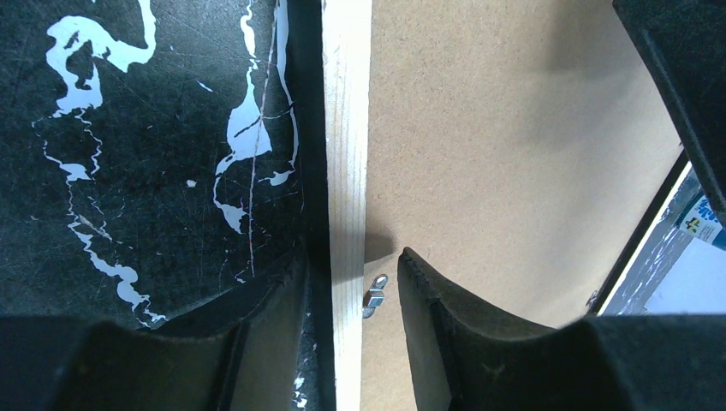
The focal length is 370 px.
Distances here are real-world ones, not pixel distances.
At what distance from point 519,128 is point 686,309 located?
741 millimetres

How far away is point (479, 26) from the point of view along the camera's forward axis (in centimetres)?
12.0

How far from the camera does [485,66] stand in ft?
0.432

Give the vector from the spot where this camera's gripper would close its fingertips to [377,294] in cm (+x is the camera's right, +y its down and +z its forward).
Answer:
(1.2, 2.3, 2.4)

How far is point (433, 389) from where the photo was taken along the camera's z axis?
0.266 feet

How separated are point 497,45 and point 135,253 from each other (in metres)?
0.139

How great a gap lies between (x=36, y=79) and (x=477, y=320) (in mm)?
109

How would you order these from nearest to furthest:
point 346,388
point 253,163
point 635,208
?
point 253,163
point 346,388
point 635,208

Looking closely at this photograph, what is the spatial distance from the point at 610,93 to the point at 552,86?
0.175 ft

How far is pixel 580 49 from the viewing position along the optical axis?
155mm

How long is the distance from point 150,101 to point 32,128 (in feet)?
0.085

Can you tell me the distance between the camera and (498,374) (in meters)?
0.051

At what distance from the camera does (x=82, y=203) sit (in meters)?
0.099

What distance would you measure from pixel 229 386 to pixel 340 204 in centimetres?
7.2

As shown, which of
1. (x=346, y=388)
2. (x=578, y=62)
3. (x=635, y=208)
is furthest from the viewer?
(x=635, y=208)

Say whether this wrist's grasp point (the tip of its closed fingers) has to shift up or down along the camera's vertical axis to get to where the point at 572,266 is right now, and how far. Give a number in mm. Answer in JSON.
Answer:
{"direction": "down", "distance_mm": 29}

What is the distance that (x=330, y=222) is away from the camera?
0.126 metres

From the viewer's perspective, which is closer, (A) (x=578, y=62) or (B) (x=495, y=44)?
(B) (x=495, y=44)

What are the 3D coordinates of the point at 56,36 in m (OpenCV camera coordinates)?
(-0.065, -0.038, 0.079)

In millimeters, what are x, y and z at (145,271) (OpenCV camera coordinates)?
(-68, 20, 118)

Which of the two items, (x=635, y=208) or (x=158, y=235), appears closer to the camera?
(x=158, y=235)

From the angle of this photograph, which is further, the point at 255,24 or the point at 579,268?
the point at 579,268

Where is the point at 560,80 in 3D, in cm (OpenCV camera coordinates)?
(8.8, -5.6, 15.9)

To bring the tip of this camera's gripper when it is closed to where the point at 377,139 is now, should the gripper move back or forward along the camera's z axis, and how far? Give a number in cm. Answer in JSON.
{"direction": "back", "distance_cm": 2.4}

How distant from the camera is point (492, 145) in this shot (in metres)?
0.159

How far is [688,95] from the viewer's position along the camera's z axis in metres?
0.112

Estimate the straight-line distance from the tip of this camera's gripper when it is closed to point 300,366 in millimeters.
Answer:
79
